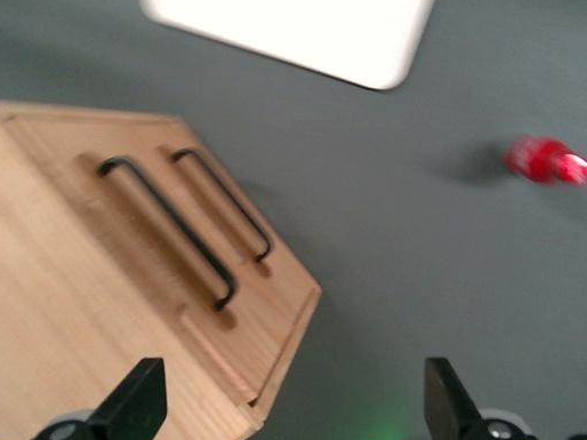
Estimate the camera's range to the spot at (531, 438). -> About 0.099 meters.
Give the depth of the spot at (78, 385) relative to the camera. -> About 0.376 meters.
Could you estimate how far the spot at (70, 261) is from the camera? -> About 0.353 meters.
What's the length of the vector from the spot at (564, 128) to the spot at (531, 438)? -> About 0.565 meters.
Along the viewing direction, how far away is the spot at (257, 84)? -> About 0.628 meters.
